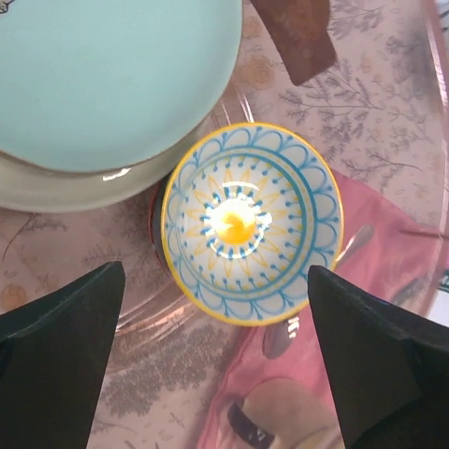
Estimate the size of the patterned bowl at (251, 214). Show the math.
Actual span ≈ 12.2 cm
Edge pixels: (252, 123), (252, 325)
Span in pixels = 325 - 123 = 202 px
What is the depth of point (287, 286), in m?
0.246
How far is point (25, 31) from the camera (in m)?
0.200
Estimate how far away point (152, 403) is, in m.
0.321
